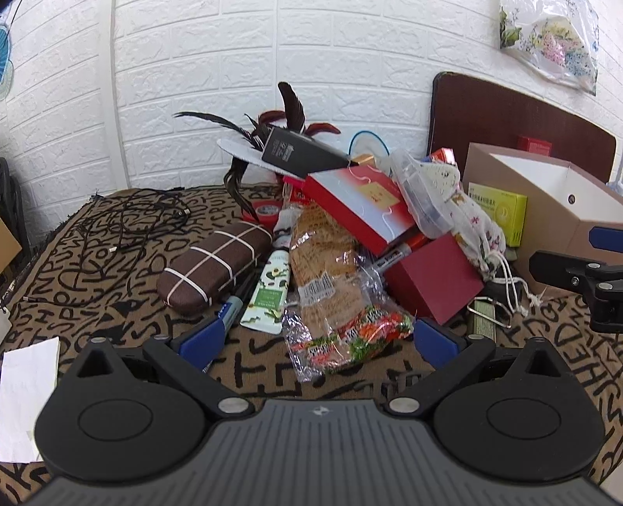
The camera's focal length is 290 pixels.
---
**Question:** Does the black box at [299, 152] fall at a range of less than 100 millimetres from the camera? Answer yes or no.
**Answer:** no

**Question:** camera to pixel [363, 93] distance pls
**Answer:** 464 millimetres

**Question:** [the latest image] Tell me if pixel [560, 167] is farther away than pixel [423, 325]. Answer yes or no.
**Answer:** yes

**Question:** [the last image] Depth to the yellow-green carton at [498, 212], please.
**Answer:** 303 millimetres

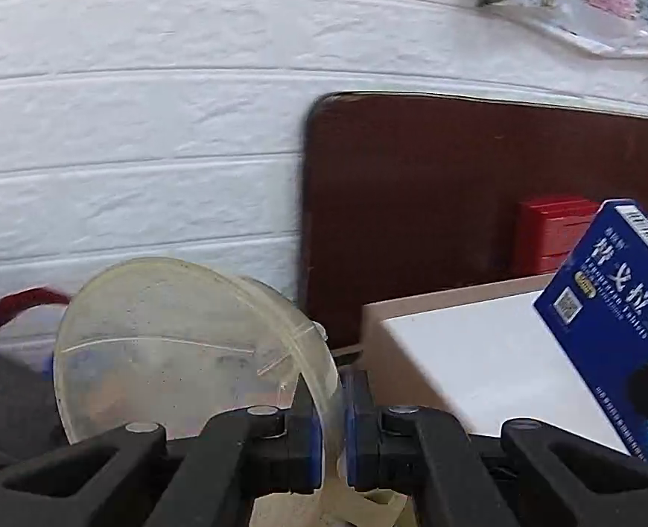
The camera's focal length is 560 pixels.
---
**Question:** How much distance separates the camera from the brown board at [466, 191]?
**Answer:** 528 millimetres

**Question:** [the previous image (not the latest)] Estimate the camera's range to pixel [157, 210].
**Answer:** 385 millimetres

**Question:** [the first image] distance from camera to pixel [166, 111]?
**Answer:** 396 millimetres

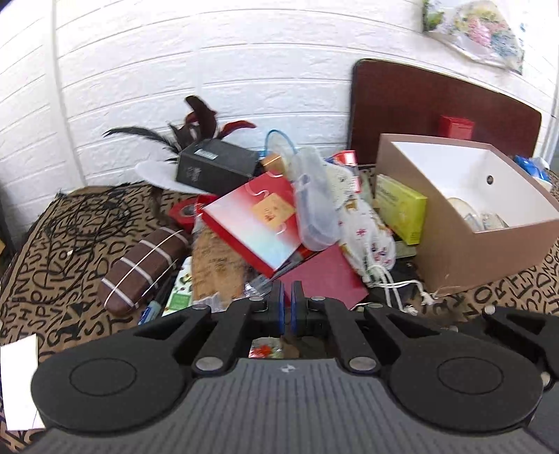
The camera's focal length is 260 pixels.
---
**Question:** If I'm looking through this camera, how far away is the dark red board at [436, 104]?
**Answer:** 502 millimetres

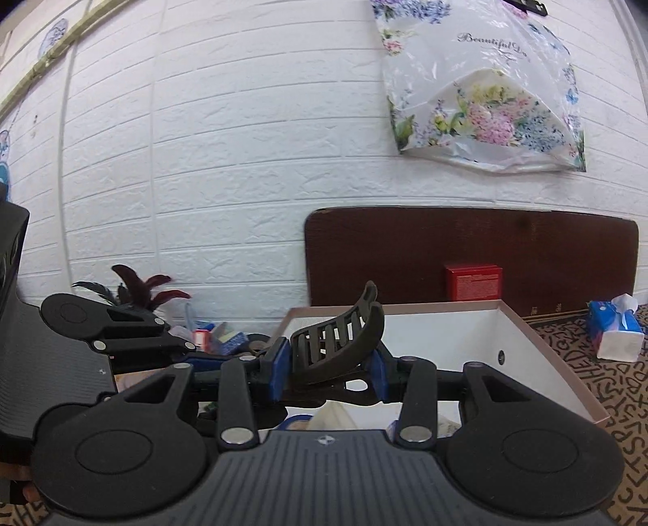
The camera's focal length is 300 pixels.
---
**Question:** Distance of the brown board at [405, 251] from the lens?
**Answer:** 484 millimetres

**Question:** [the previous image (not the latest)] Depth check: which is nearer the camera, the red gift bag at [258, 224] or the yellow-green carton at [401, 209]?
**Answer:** the red gift bag

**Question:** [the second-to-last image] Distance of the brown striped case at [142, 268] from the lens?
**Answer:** 255 millimetres

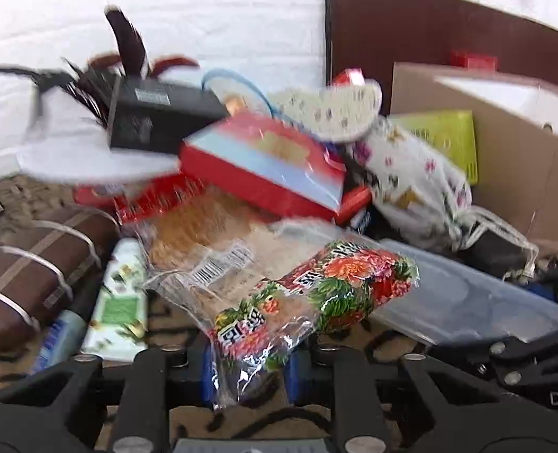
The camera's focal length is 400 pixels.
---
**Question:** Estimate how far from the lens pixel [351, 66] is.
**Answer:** 522 millimetres

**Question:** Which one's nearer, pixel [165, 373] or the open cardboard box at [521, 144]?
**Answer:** pixel [165, 373]

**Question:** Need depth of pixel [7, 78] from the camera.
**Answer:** 344 millimetres

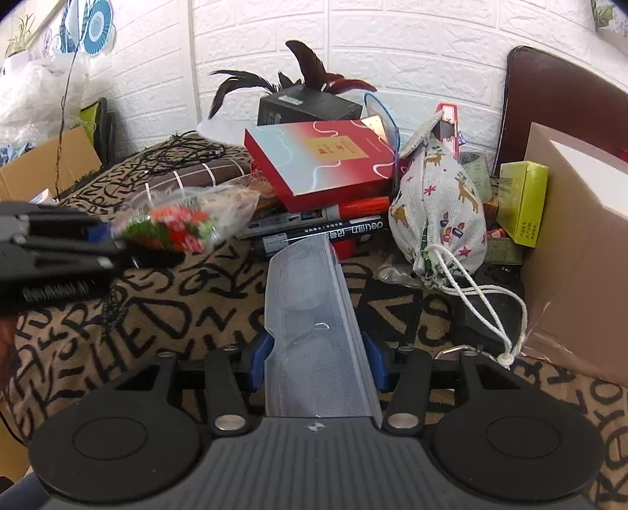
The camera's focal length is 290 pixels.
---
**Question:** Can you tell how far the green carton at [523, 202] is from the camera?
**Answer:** 168 millimetres

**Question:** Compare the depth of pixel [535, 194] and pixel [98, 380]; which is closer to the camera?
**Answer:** pixel [98, 380]

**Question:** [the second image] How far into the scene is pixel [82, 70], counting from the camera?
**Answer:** 370 millimetres

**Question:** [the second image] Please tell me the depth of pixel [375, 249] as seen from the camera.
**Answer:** 516 millimetres

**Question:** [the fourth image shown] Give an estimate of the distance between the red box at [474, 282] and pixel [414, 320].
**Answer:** 166 millimetres

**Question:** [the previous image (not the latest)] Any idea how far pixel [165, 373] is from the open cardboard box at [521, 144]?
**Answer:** 268 millimetres

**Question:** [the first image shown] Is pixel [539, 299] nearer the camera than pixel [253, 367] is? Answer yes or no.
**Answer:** no

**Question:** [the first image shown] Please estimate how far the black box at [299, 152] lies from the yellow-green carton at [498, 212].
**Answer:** 243 millimetres

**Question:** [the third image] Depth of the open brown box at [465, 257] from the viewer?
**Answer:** 237 millimetres

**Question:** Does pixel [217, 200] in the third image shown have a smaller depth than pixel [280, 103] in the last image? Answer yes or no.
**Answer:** yes

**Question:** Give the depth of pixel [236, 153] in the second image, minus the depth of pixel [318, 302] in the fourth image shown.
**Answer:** -67 millimetres

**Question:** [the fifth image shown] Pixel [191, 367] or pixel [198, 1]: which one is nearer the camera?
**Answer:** pixel [191, 367]

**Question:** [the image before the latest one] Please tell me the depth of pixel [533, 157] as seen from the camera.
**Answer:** 230 millimetres

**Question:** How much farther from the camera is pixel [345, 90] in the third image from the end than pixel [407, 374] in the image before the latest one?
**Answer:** 354 millimetres

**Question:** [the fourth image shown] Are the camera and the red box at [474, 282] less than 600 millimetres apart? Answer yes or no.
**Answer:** yes

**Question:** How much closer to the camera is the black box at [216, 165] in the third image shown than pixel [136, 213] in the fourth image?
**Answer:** 225 millimetres

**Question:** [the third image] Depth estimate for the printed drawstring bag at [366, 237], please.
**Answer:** 248 millimetres

